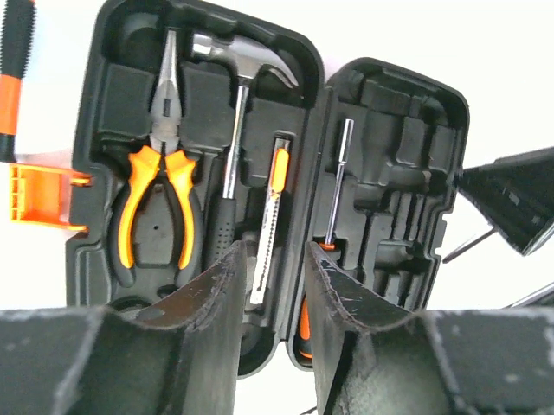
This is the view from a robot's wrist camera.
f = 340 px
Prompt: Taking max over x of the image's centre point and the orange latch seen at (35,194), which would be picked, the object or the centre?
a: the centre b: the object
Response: a

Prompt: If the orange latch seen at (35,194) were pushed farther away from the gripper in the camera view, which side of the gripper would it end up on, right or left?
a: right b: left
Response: b

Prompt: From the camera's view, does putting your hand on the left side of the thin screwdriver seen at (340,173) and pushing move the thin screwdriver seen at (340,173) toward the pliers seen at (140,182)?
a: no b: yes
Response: a

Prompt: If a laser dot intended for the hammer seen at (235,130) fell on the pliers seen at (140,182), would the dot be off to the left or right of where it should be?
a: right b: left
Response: b

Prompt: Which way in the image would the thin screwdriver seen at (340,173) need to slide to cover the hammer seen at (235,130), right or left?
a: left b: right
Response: a

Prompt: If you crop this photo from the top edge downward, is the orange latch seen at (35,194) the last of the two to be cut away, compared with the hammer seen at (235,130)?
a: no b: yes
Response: b

